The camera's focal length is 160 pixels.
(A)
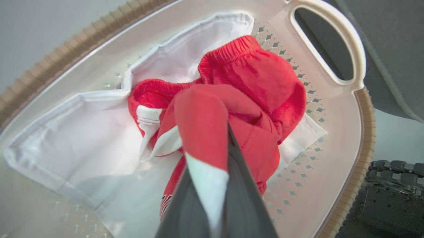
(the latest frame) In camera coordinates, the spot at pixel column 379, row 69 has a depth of 0.228 m.
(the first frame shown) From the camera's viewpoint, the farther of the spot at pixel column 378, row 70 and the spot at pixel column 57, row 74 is the spot at pixel column 378, row 70.
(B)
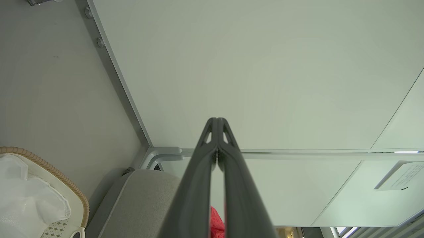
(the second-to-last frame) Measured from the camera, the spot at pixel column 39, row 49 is 0.204 m away.
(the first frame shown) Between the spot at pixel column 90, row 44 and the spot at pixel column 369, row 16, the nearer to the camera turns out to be the spot at pixel column 90, row 44.
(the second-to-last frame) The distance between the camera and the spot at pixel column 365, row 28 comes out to 0.211 m.
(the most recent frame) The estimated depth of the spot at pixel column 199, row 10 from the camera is 0.524 m.
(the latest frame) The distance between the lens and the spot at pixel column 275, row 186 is 1.064 m.
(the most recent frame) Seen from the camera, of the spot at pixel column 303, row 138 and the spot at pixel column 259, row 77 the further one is the spot at pixel column 303, row 138.
